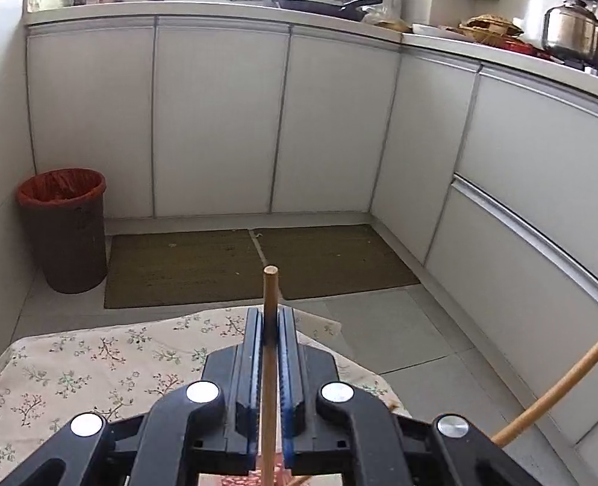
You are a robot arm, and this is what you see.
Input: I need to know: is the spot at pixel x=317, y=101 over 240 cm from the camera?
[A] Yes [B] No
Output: B
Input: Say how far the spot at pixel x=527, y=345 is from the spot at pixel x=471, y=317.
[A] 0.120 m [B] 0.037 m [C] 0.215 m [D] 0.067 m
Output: C
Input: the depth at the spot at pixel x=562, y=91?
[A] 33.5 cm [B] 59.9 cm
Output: B
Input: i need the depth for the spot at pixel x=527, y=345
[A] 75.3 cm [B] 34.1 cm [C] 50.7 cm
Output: A
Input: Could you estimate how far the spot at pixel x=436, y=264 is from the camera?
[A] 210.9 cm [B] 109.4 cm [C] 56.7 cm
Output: B
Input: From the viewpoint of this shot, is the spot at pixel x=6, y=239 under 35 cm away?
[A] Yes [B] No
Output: B
